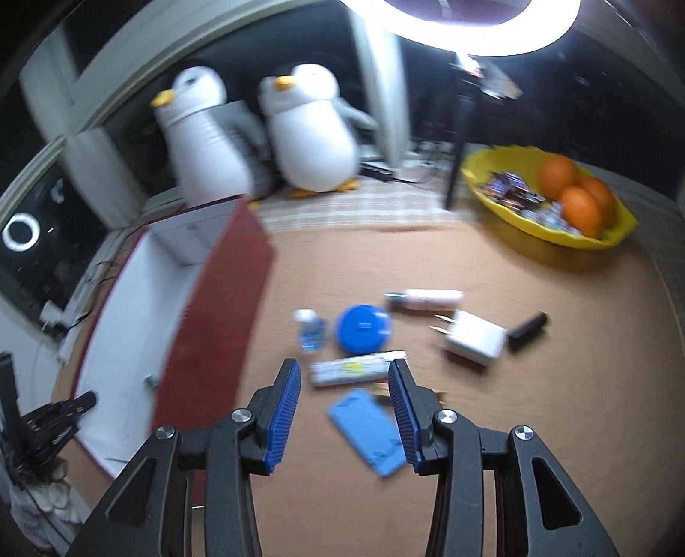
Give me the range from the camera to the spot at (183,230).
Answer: The spot at (183,230) has a depth from the camera of 303 mm.
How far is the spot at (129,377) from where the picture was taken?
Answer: Seen from the camera, the spot at (129,377) lies at a depth of 261 mm.
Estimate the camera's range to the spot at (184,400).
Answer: Seen from the camera, the spot at (184,400) lies at a depth of 169 mm.
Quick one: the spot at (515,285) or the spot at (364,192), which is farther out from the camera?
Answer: Comparing the spot at (364,192) with the spot at (515,285), the object at greater depth is the spot at (364,192).
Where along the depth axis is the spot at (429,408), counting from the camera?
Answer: The spot at (429,408) lies at roughly 82 mm from the camera.
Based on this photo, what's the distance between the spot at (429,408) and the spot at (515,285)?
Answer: The 3D distance between the spot at (429,408) and the spot at (515,285) comes to 234 mm.
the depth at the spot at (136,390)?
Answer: Looking through the camera, the spot at (136,390) is about 264 mm away.
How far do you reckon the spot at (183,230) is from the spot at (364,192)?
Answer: Going straight from the spot at (183,230) to the spot at (364,192) covers 270 mm.
